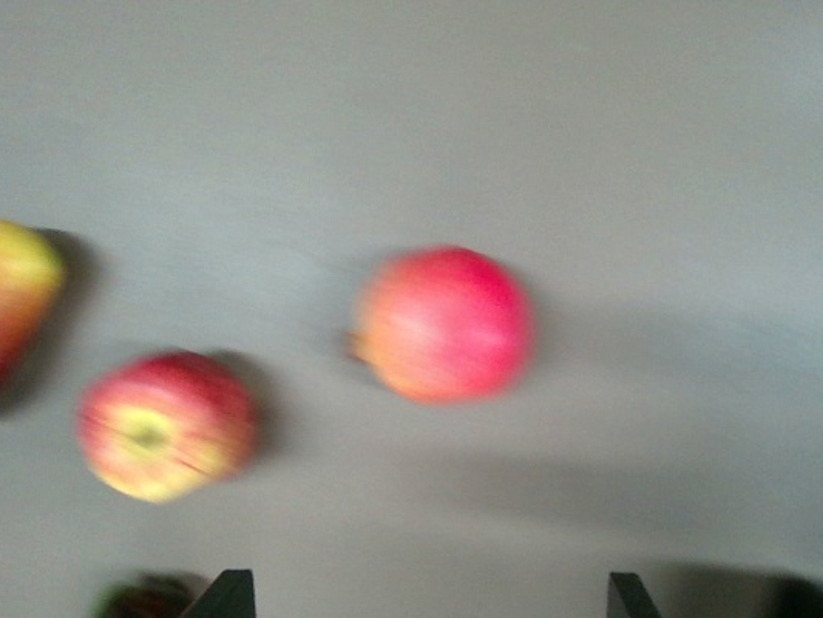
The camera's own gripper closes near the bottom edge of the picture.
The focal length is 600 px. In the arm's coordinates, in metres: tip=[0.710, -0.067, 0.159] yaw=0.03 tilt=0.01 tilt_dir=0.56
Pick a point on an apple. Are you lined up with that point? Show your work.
Apple: pixel (165, 425)
Spot straight below the gripper: (447, 465)
Error right in the image ≈ -0.123 m
Error up in the image ≈ 0.034 m
Image right, in the arm's axes = (cos(yaw), sin(yaw)) = (cos(0.03), sin(0.03)) = (1.000, 0.030)
Image up, in the arm's axes = (-sin(yaw), cos(yaw)) = (-0.030, 1.000)
Move = error right × image right + error up × image up = -0.123 × (1.000, 0.030) + 0.034 × (-0.030, 1.000) = (-0.124, 0.030) m
Target = tip + move = (0.710, -0.067) + (-0.124, 0.030) = (0.586, -0.037) m
Length of the move = √((-0.124)² + 0.030²) = 0.128 m
Lined up (within 0.02 m)? 0.128 ≥ 0.02, so no
